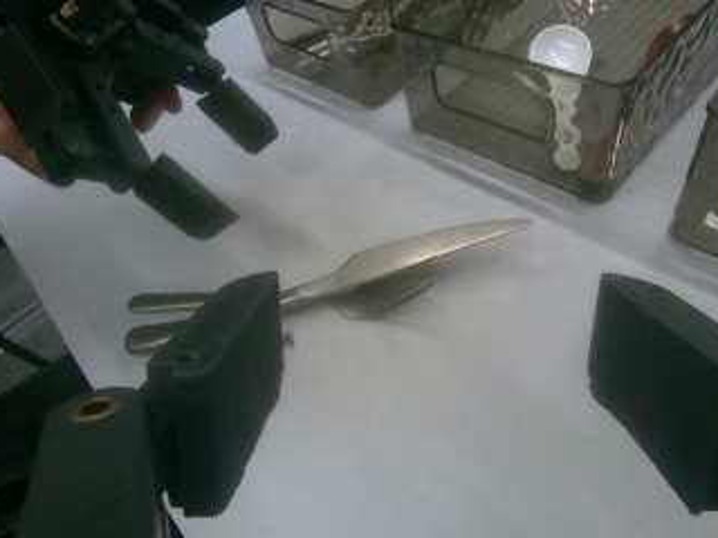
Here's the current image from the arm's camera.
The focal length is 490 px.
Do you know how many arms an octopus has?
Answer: An octopus has eight arms.
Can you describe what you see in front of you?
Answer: A metal knife and fork lie across each other on a white surface, with see-through bins holding various items at the top of the view. My own gripper's two dark jaws are at the bottom left and right, and another dark gripper reaches in from the top left, with part of a person's hand visible behind it.
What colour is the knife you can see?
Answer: Silvery grey
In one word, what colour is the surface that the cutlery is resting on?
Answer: White
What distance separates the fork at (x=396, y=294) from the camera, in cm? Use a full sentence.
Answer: The camera is separated from the fork at (x=396, y=294) by 25.5 centimetres.
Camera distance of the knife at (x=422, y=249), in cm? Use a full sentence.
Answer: The depth of the knife at (x=422, y=249) is 25.3 centimetres.
